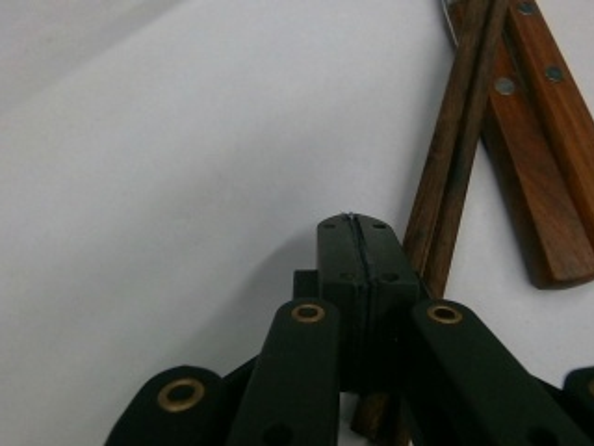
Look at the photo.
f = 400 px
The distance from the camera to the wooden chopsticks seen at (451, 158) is 12 cm.
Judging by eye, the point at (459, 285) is 11 cm from the camera.
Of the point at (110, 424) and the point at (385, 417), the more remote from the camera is the point at (110, 424).
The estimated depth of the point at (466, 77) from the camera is 13 cm.
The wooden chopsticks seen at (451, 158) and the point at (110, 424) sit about 12 cm from each other.
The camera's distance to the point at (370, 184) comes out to 12 cm.
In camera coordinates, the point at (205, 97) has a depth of 14 cm.
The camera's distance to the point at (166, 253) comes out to 12 cm.
